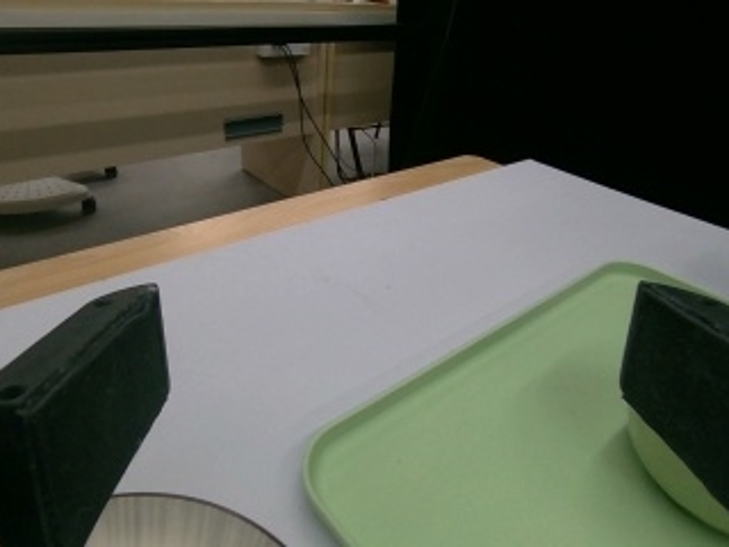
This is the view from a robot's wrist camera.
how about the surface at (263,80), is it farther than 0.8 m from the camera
yes
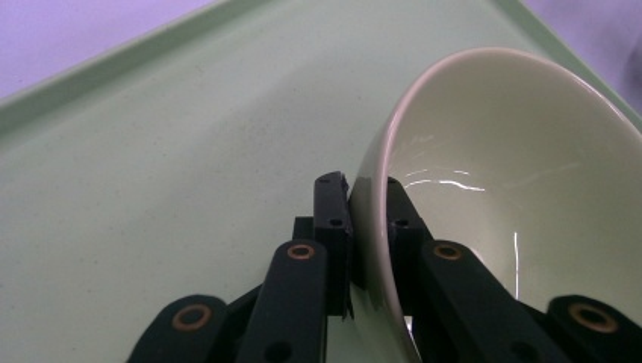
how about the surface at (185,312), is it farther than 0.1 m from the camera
no
